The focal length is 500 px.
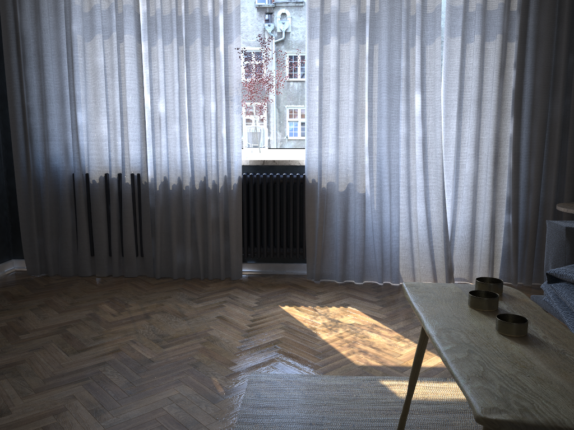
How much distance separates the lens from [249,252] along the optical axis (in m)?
3.54

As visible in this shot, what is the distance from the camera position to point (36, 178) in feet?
11.6

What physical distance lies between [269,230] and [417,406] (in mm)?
2011

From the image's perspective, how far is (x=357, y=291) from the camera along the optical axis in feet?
10.5

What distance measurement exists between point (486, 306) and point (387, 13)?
2.51 m

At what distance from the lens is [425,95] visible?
3.19m

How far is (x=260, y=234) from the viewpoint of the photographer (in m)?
3.52

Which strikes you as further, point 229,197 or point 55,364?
point 229,197

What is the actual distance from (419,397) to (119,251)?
2.43 metres

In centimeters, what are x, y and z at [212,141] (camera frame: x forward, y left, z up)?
(336, 50, 55)

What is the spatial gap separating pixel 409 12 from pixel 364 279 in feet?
5.75

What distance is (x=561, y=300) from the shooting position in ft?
6.63

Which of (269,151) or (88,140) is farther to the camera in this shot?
(269,151)

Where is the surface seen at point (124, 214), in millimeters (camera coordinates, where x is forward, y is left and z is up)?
(3457, 1129, 61)

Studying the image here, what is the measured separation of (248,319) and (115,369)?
2.61 ft

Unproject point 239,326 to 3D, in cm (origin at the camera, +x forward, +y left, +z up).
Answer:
(261, 25, -54)

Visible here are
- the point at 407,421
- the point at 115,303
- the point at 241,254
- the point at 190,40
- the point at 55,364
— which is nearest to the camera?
the point at 407,421

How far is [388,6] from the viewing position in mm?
3171

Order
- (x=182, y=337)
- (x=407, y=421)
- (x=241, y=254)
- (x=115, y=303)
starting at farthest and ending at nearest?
(x=241, y=254) → (x=115, y=303) → (x=182, y=337) → (x=407, y=421)

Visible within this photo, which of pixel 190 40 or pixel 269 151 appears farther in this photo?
pixel 269 151

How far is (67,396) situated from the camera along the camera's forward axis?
1.88 m

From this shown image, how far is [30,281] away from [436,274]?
2785 millimetres

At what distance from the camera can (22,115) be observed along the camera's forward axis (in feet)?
11.2
